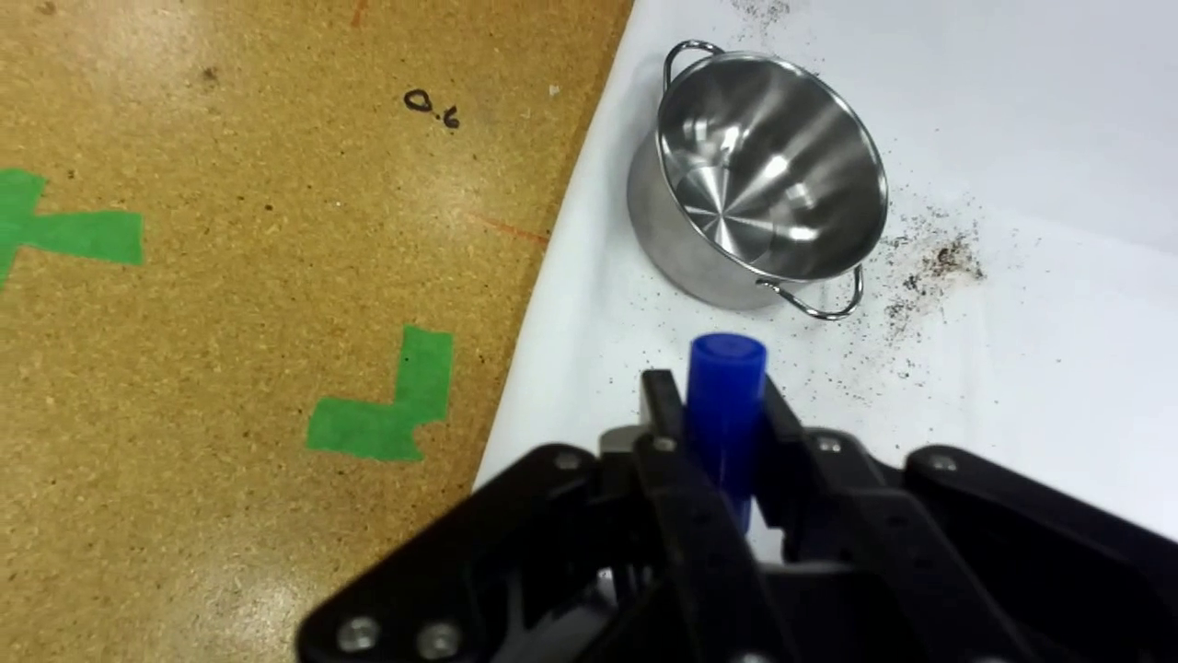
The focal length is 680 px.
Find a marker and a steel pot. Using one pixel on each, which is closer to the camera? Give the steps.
Marker: pixel (725, 371), depth: about 13.6 cm
Steel pot: pixel (758, 182), depth: about 35.7 cm
Compare the depths: 13.6 < 35.7
Answer: marker
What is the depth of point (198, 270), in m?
0.272
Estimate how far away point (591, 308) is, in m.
0.312
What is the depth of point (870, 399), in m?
0.341
